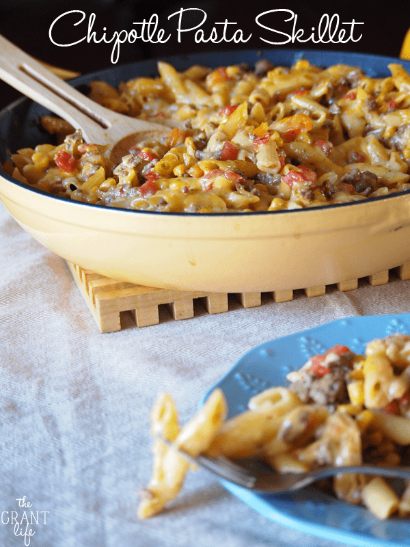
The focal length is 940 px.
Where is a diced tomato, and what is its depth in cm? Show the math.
Pixel: (321, 358)
Opposite edges: (310, 371), (344, 345)
Size in the image = sqrt((344 - 310)^2 + (371 - 345)^2) = 43 px
True size ≈ 2.1 cm
Distance = focal length * true size / size in the image = 940 * 2.1 / 43 = 45.9 cm
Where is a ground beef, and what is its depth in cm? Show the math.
Pixel: (326, 383)
Opposite edges: (300, 398), (351, 368)
Size in the image = sqrt((351 - 300)^2 + (398 - 368)^2) = 59 px
True size ≈ 2.8 cm
Distance = focal length * true size / size in the image = 940 * 2.8 / 59 = 44.6 cm
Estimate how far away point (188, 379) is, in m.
0.518
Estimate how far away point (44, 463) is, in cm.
46.3
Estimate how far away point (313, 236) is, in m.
0.519
